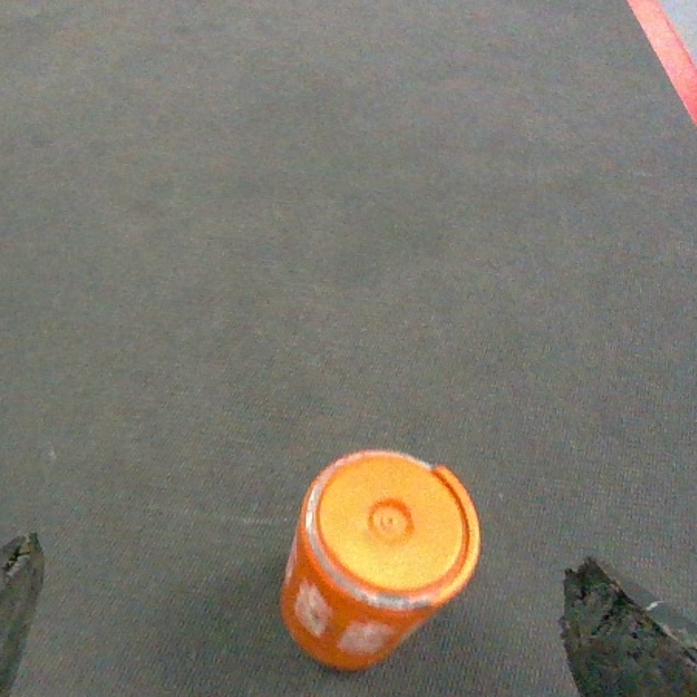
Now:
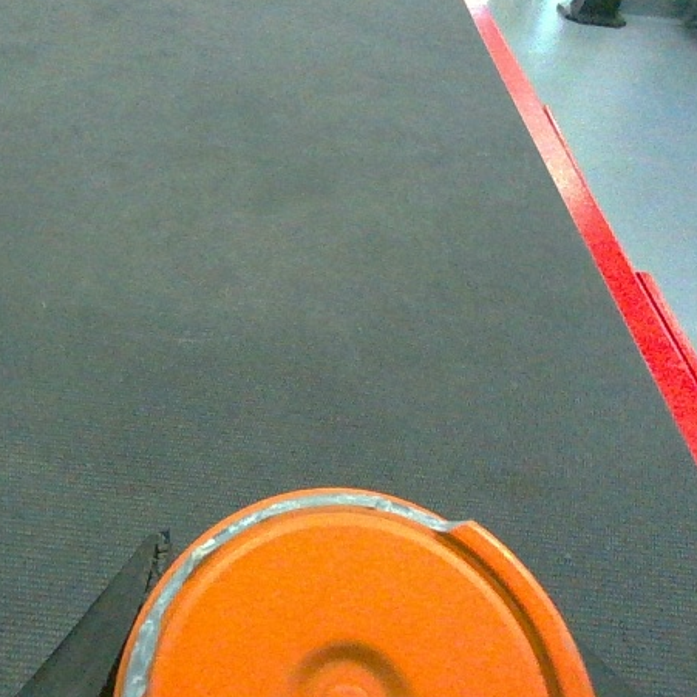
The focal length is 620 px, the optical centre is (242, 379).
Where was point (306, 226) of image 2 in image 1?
[413, 307]
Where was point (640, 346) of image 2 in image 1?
out of view
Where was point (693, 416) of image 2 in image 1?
out of view
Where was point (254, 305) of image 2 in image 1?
hidden
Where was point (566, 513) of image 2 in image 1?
out of view
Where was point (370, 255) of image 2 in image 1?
[505, 359]
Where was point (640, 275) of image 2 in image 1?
out of view
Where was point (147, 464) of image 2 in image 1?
out of view
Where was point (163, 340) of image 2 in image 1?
[219, 528]
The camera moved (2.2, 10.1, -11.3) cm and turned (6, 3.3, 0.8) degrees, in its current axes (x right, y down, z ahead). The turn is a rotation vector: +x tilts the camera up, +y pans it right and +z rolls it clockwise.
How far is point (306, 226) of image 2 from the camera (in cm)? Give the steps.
In image 1: (413, 307)
Lens distortion: small
With the camera's turn undone = (413, 307) rotated by (-6, -3.3, -0.8) degrees = (374, 371)
Disparity in y = 371 − 226 = 145 px
Pixels from centre = 371 − 379 = -8 px
Depth = (focal length × move down − pixels from centre × move ahead) ÷ disparity = (620 × 10.1 − (-8) × (-11.3)) ÷ 145 = (6262 − 90.4) ÷ 145 = 6171.6 ÷ 145 = 42.6 cm
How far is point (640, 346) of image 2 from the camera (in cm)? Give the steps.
In image 1: out of view, so can't triangulate
Depth ≈ 36.6 cm
